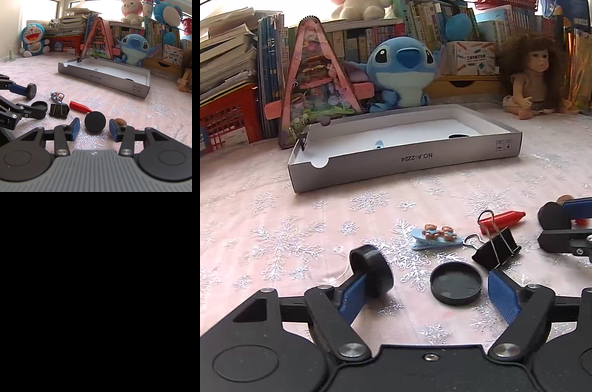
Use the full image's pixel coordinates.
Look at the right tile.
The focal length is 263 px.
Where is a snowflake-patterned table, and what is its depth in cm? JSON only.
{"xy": [257, 214], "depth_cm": 23.8}
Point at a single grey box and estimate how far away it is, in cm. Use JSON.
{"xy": [405, 165], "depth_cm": 29.9}
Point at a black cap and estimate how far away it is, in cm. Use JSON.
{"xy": [372, 270], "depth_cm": 13.7}
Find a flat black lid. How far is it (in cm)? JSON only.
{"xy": [456, 283], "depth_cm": 16.3}
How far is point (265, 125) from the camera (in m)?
0.476
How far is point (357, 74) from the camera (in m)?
0.492
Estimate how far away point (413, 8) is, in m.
0.532
